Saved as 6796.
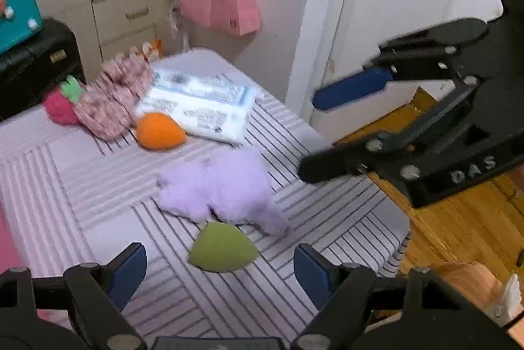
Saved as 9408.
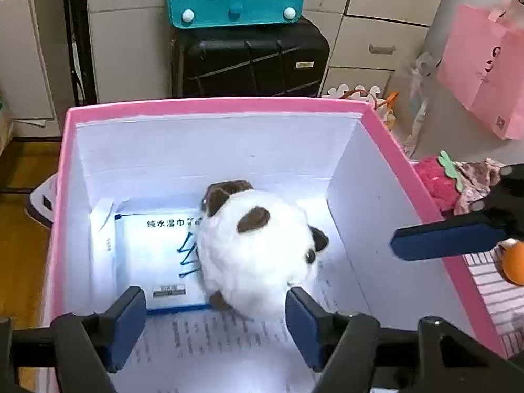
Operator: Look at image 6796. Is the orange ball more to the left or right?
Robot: left
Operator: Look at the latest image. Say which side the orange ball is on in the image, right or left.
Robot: right
